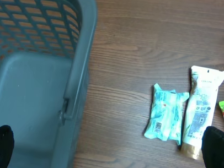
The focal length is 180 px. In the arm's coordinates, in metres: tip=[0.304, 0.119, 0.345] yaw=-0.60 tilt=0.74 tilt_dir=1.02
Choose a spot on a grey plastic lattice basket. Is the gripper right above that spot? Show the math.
Grey plastic lattice basket: at (78, 55)
Where the gripper would land: (111, 127)
Error right in the picture ≈ -0.031 m
Error up in the picture ≈ 0.074 m
Picture right, in the arm's axes = (cos(yaw), sin(yaw)) = (cos(-0.60), sin(-0.60)) = (0.825, -0.565)
Picture up, in the arm's axes = (-sin(yaw), cos(yaw)) = (0.565, 0.825)
Move = error right × picture right + error up × picture up = -0.031 × (0.825, -0.565) + 0.074 × (0.565, 0.825) = (0.016, 0.079) m
Target = tip + move = (0.304, 0.119) + (0.016, 0.079) = (0.320, 0.198) m
Length of the move = √(0.016² + 0.079²) = 0.081 m
Lined up (within 0.02 m)? 0.081 ≥ 0.02, so no
